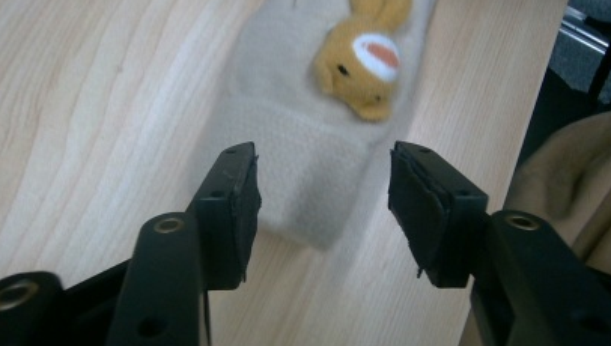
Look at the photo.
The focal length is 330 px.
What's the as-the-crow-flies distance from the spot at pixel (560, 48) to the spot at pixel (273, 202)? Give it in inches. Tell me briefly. Going straight from the spot at pixel (560, 48) to the spot at pixel (273, 202) covers 40.2 in.
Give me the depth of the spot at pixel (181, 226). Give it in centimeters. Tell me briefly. Along the camera's viewing axis, the spot at pixel (181, 226) is 7.2 cm out.
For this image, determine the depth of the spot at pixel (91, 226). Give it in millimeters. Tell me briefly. From the lens, the spot at pixel (91, 226) is about 165 mm away.
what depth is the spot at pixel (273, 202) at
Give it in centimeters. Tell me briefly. In camera coordinates, the spot at pixel (273, 202) has a depth of 14.8 cm.
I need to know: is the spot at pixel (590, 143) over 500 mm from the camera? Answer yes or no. No.
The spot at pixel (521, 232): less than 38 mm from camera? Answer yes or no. No.
